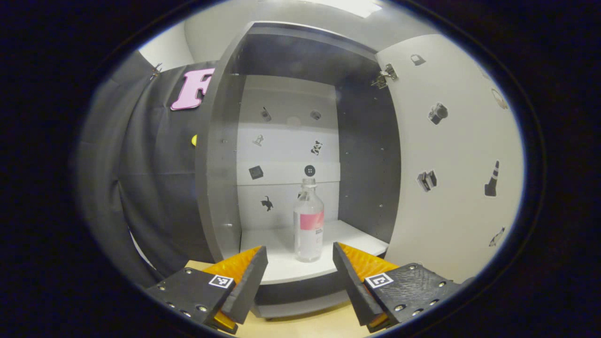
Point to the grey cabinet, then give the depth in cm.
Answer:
(218,178), 20.4 cm

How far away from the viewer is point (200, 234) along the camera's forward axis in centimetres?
53.7

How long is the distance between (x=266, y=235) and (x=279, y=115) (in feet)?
1.487

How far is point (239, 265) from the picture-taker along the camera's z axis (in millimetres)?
97

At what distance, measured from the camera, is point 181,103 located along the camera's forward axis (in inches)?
20.64

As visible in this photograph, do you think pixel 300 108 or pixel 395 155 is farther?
pixel 300 108

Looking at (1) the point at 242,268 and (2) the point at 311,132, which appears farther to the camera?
(2) the point at 311,132

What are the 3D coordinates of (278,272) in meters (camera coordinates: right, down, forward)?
(-0.043, 0.233, 0.239)

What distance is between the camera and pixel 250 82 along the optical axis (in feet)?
1.427

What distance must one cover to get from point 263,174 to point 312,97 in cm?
38.5

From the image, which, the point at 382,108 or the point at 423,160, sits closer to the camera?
the point at 423,160

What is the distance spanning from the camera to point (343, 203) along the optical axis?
0.534m

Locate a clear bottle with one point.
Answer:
(308,220)

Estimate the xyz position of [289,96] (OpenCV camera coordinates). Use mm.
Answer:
(-36, -319, 491)

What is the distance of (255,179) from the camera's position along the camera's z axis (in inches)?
17.99

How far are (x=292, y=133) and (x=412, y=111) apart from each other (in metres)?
0.381

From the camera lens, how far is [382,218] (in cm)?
34.1

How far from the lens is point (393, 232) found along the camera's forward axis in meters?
0.290

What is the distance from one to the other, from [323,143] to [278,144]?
170mm
